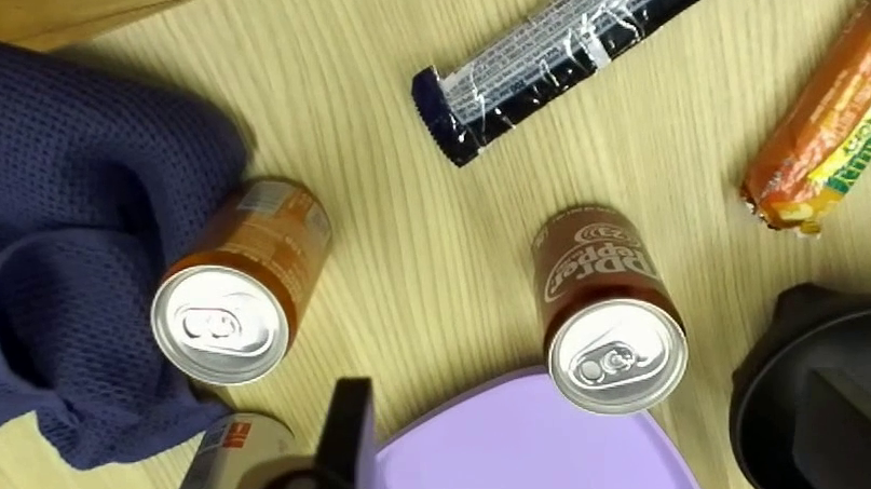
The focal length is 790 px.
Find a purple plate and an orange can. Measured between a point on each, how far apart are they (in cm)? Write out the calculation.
Purple plate: at (554, 481), depth ≈ 45.6 cm
Orange can: at (232, 298), depth ≈ 30.2 cm
Difference across the image ≈ 17.7 cm
Depth difference = 45.6 − 30.2 = 15.4 cm
Total distance = √(difference across the image² + depth difference²) = √(17.7² + 15.4²) = 23.5 cm
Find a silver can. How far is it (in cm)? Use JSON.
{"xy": [246, 438], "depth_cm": 42.5}
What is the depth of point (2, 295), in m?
0.37
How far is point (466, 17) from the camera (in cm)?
34.9
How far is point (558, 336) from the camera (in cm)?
30.3
